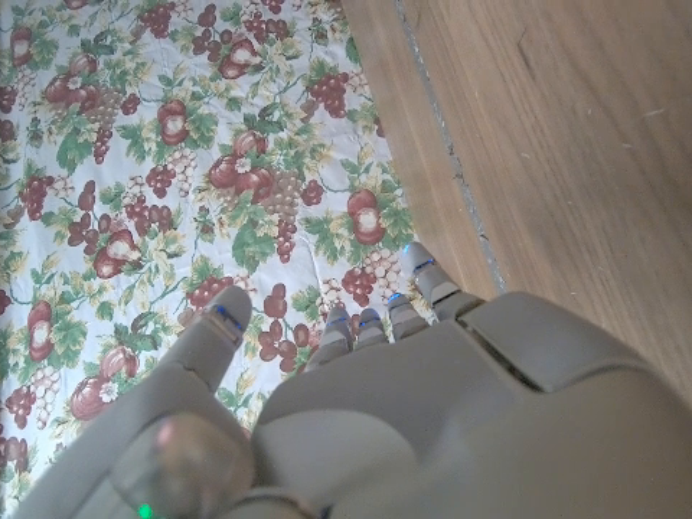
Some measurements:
(1) Report the point-to-point distance between the point at column 629, row 105 and the point at column 43, row 348. Answer in millimetres. A rough figure will do. Format: JSON
Solution: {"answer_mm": 797}
(2) Report the point-to-point distance between the point at column 675, row 33 and the point at column 430, row 81. Answer in millimetres. A rough figure will do. Format: JSON
Solution: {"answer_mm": 232}
(3) Report the point-to-point distance between the point at column 496, row 98 and the point at column 379, row 95. Answer in millimetres. A rough figure will do. Format: JSON
Solution: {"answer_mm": 370}
(4) Is the point at column 51, row 180 more remote from the camera than the point at column 675, row 33? Format: JSON
Solution: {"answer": true}
(5) Can you tell me whether the point at column 496, row 98 or the point at column 379, row 95 is closer to the camera? Format: JSON
Solution: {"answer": "point at column 496, row 98"}
(6) Give the depth of the point at column 629, row 105 relative to the camera. Answer in millimetres. A rough figure will do. Format: JSON
Solution: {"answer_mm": 125}
